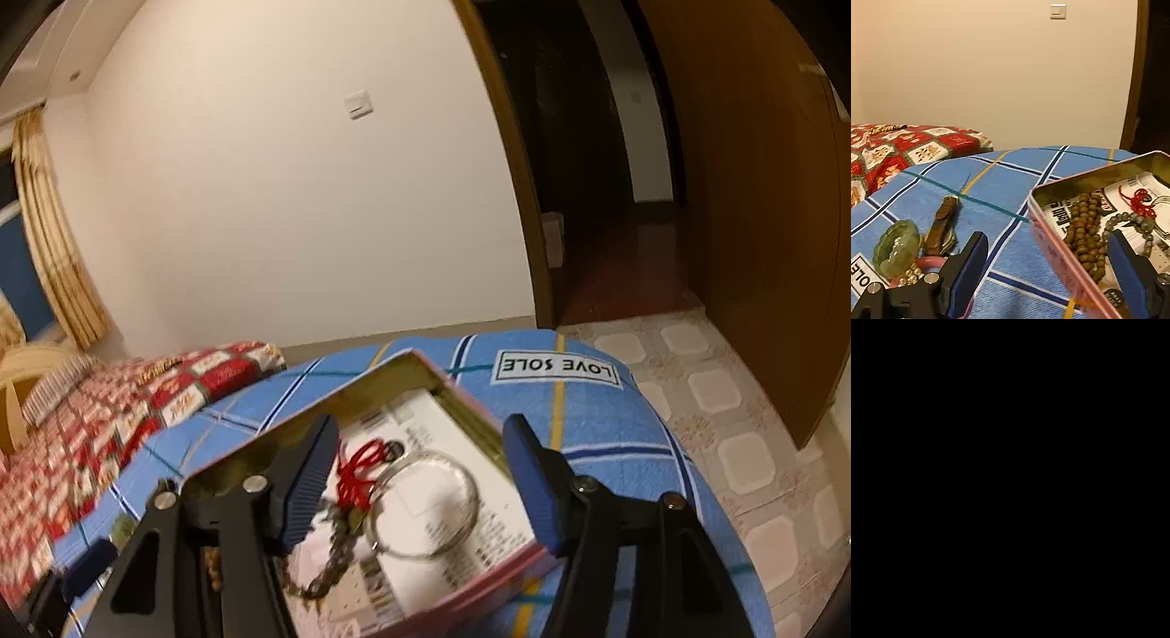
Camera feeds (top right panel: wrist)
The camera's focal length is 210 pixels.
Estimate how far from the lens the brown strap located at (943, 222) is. It's roughly 20.5 centimeters from the lens.
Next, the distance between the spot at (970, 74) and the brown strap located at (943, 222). Best guess: 133.6 centimeters.
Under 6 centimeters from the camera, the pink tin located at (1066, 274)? nope
